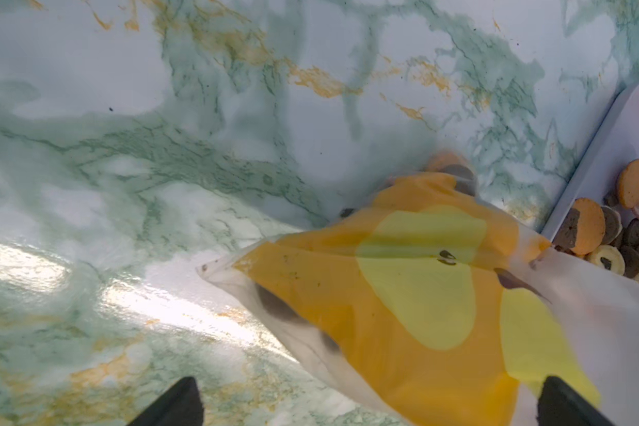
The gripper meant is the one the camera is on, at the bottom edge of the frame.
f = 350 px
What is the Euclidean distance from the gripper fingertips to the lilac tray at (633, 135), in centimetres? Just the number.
35.0
